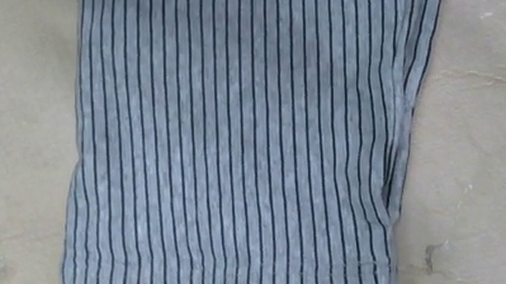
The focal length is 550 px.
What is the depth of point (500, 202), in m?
0.240
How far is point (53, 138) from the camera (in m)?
0.286
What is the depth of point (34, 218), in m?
0.286
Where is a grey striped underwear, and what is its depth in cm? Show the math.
Location: (259, 20)
Edges: (76, 102), (408, 125)
Span in pixels = sqrt((408 - 76)^2 + (125 - 102)^2) = 333 px
Real span: about 16.7 cm
Depth = focal length * real span / span in pixels = 550 * 16.7 / 333 = 27.6 cm
